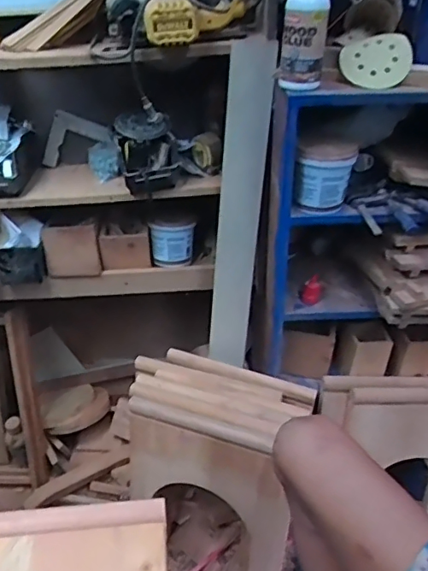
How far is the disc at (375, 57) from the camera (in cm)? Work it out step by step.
Edges: (337, 61), (413, 61)
Actual size ≈ 13.4 cm
Size in the image = 413 − 337 = 76 px
Focal length ≈ 530 px
Depth = focal length × actual size / size in the image = 530 × 13.4 / 76 = 93.4 cm
